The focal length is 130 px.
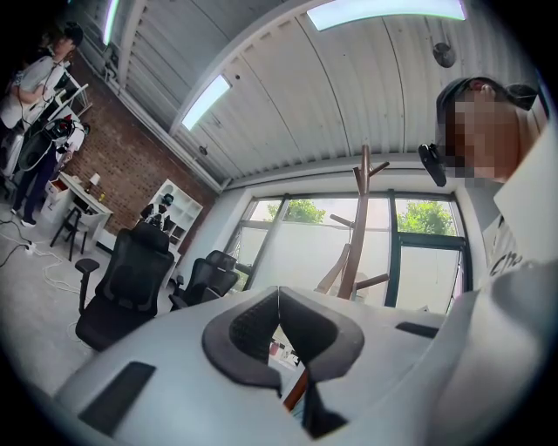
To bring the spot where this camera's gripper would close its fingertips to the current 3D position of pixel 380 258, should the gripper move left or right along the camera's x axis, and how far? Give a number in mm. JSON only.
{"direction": "right", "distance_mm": 1132}

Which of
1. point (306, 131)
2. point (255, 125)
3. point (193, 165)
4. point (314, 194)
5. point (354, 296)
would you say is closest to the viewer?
point (354, 296)

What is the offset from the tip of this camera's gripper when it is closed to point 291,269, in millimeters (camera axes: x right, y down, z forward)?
(174, 583, 1637)

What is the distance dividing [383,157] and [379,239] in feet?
3.510

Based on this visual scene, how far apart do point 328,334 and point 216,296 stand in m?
1.117

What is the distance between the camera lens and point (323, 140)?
1601mm

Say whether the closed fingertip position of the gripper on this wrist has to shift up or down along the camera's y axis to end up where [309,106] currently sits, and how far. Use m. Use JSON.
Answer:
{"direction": "up", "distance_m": 1.453}

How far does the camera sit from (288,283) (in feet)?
5.467

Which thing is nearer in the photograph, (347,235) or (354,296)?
(354,296)

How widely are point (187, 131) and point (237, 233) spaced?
96.28 inches

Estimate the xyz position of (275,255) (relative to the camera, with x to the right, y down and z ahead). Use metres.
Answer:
(-0.051, 0.500, 1.996)

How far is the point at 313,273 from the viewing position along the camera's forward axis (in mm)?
1570

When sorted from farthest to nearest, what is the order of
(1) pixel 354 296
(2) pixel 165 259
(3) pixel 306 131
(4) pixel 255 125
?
(4) pixel 255 125, (3) pixel 306 131, (2) pixel 165 259, (1) pixel 354 296

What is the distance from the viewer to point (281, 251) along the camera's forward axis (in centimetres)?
198.0

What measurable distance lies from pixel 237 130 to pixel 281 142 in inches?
30.48

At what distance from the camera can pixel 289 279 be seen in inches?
66.44

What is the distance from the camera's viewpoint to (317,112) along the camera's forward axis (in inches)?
50.58

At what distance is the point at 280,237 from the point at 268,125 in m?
1.726

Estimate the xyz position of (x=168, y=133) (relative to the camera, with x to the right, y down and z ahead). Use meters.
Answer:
(-2.403, -1.972, 2.053)

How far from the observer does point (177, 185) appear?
251.7cm

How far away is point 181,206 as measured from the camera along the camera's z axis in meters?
2.500

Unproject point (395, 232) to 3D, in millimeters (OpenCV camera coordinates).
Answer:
(1308, 99, 1191)

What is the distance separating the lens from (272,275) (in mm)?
1838

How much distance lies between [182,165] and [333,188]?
3.253m

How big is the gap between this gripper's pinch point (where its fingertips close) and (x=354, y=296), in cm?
25.0

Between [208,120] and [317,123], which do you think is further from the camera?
[208,120]
